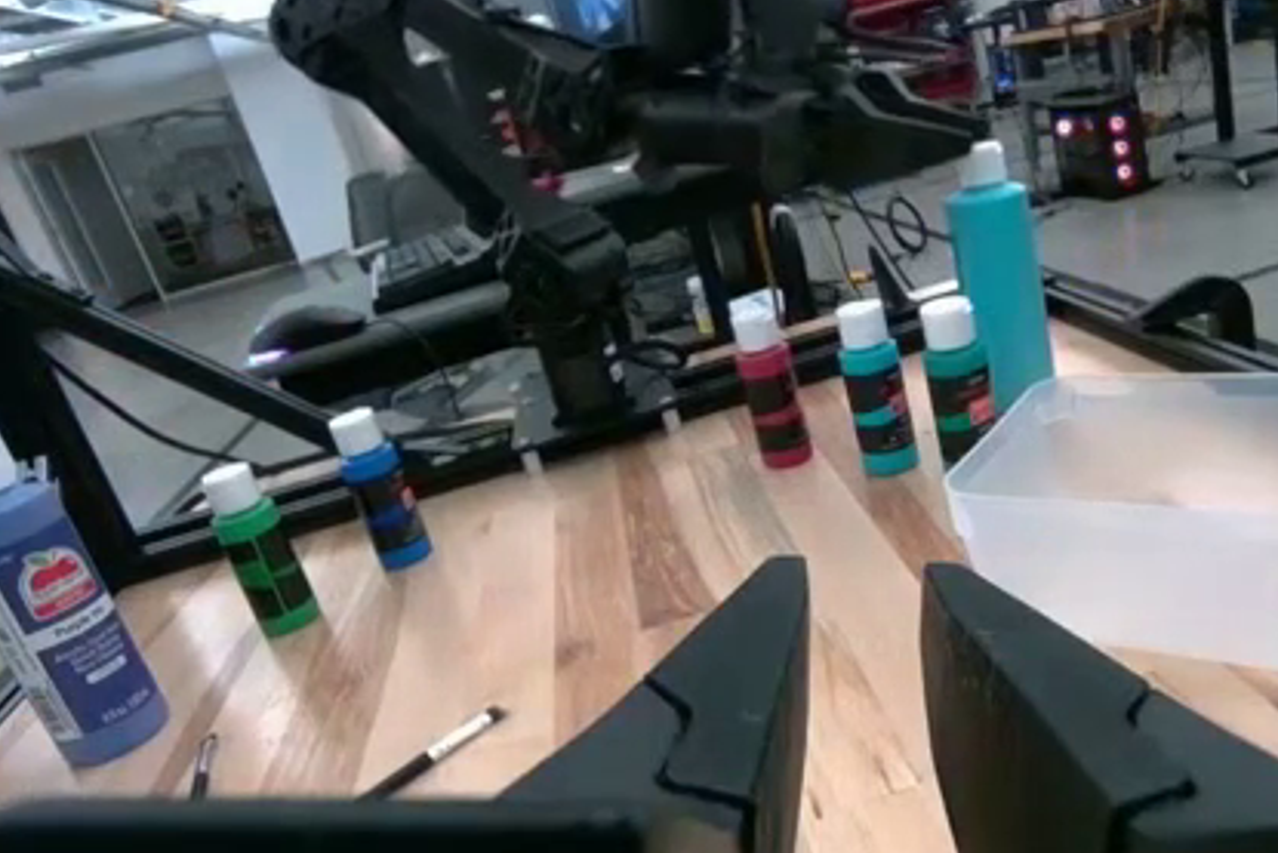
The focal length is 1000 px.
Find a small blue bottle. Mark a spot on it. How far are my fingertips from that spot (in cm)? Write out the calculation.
Where the fingertips would meet: at (873, 604), depth ≈ 10.9 cm
Small blue bottle: at (374, 466), depth ≈ 60.9 cm
Forward = object depth - fingertip depth = 60.9 - 10.9 = 50.0 cm
Right of the fingertips ≈ -25.7 cm
Down from the fingertips ≈ 0.1 cm
Straight-line distance = √(forward² + right² + down²) = √(50.0² + (-25.7)² + 0.1²) = 56.2 cm
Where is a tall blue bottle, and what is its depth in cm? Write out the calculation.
Location: (990, 210)
Edges: (963, 283), (1038, 269)
Apparent size = √((1038 - 963)² + (283 - 269)²) = 76 px
True size ≈ 4.2 cm
Depth = focal length · true size / apparent size = 1000 · 4.2 / 76 = 55.3 cm
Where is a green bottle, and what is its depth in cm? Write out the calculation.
Location: (250, 531)
Edges: (221, 469), (297, 627)
Apparent size = √((297 - 221)² + (627 - 469)²) = 175 px
True size ≈ 10.0 cm
Depth = focal length · true size / apparent size = 1000 · 10.0 / 175 = 57.1 cm
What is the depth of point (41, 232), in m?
4.166
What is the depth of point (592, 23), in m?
1.322
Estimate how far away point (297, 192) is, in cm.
436.6
